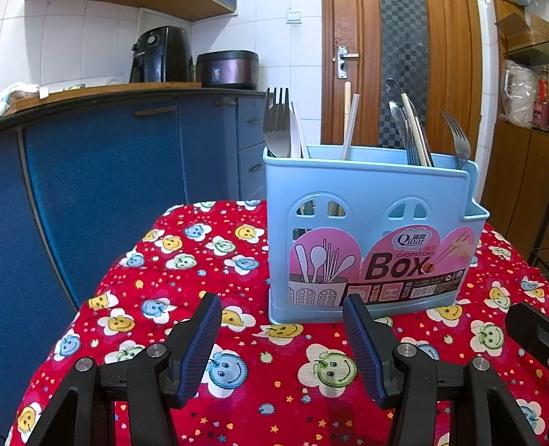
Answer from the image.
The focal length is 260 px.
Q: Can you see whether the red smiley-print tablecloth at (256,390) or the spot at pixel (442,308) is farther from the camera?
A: the spot at pixel (442,308)
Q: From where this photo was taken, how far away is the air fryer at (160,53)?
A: about 29.2 inches
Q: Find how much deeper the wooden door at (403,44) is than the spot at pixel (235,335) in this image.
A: about 31.1 inches
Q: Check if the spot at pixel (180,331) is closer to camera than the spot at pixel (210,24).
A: yes
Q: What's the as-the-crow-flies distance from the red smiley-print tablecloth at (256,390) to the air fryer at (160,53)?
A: about 40.1 inches
